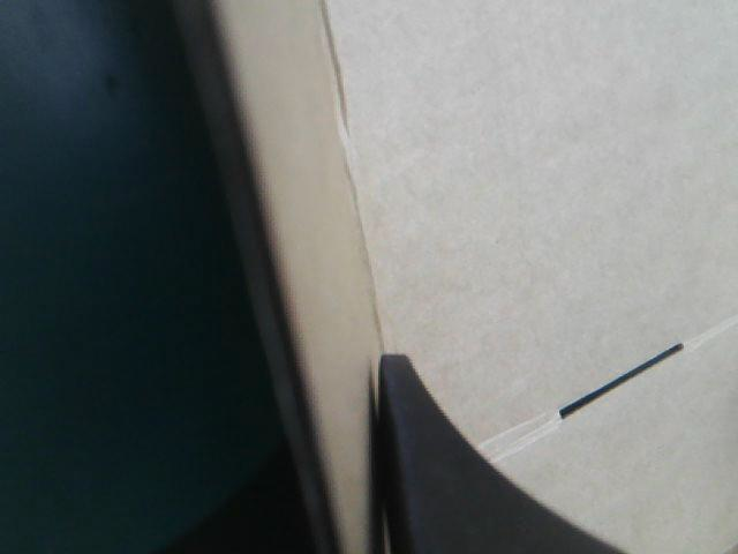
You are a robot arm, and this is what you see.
excess range of pixel (579, 290) relative to pixel (107, 57) (cm): 6.8
pixel (477, 149) camera range (cm): 18.0
measured distance pixel (663, 121) to pixel (107, 57) (cm): 18.2
pixel (589, 436) depth (from camera) (cm): 22.0
pixel (706, 194) depth value (cm): 22.1
